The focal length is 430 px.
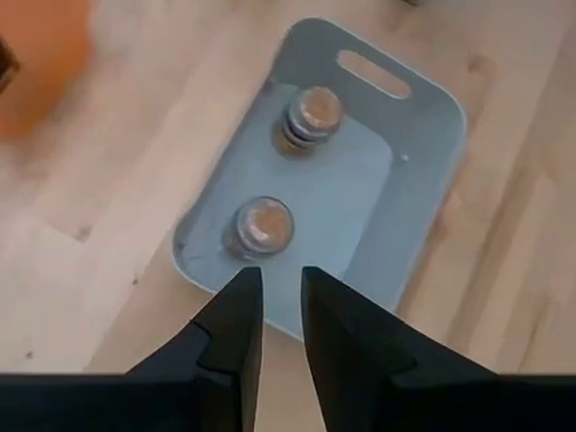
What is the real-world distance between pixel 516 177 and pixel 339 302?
1.254 feet

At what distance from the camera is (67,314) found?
283mm

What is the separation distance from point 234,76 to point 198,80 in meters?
0.030

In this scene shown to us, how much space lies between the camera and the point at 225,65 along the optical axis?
35.0cm

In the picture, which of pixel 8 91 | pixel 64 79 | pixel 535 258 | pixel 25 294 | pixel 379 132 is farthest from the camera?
pixel 535 258

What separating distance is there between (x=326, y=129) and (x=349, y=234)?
0.095 metres

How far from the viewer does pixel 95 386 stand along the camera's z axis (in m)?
0.033

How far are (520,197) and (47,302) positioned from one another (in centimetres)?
40.0

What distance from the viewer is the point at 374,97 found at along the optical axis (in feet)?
1.104

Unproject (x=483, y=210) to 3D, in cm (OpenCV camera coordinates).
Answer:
(16.8, -0.5, 39.4)

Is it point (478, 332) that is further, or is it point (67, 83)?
point (478, 332)

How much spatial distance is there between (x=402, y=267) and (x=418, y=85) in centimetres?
12.7

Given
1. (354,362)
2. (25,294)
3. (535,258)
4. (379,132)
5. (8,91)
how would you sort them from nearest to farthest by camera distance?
(354,362), (8,91), (25,294), (379,132), (535,258)

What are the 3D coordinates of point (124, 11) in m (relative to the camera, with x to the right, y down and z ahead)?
(-0.131, -0.165, 0.332)

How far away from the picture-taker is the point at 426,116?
0.326 meters

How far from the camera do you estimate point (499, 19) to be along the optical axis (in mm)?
437

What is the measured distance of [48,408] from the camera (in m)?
0.033

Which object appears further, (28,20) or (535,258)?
(535,258)

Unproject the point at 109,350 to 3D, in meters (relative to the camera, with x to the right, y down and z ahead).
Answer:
(-0.124, 0.094, 0.288)

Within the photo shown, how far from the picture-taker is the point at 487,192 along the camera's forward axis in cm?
39.9

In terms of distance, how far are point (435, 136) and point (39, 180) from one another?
0.289 metres

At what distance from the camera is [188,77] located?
1.111ft

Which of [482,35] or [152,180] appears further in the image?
[482,35]
